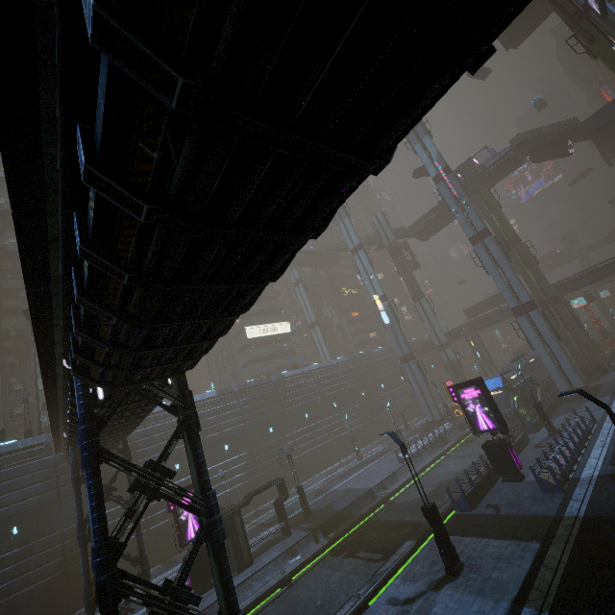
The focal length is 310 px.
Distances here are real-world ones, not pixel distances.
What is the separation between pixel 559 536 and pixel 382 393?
42817mm

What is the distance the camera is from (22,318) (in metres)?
41.9

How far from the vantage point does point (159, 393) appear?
9422 mm

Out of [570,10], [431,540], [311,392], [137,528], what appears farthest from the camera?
[311,392]

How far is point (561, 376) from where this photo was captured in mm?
29719

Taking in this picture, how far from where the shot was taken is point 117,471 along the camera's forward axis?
18609 millimetres

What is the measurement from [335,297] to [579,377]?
52630 millimetres

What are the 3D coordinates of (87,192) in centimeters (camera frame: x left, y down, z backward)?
(286, -150, -400)

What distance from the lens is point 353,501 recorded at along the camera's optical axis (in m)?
25.1

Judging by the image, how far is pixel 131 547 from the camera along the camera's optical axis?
27.2 meters

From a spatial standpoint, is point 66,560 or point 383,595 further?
point 66,560

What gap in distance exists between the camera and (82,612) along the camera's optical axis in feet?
76.5

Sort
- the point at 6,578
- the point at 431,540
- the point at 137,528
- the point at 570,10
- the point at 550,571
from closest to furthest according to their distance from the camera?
1. the point at 550,571
2. the point at 431,540
3. the point at 137,528
4. the point at 6,578
5. the point at 570,10

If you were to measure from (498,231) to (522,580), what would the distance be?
41.7m

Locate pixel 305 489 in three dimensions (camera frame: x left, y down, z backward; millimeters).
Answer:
(272, 20616, -34812)

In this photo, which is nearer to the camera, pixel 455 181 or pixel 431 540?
pixel 431 540

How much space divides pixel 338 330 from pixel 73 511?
53.8 metres

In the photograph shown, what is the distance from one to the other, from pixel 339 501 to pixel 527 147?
5049cm

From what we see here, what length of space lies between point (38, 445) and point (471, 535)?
111 ft

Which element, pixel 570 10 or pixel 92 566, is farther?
pixel 570 10

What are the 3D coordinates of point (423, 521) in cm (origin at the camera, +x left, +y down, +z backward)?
(-751, 1387, -1995)

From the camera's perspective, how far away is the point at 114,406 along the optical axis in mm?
9195

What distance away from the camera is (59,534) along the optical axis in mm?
25141
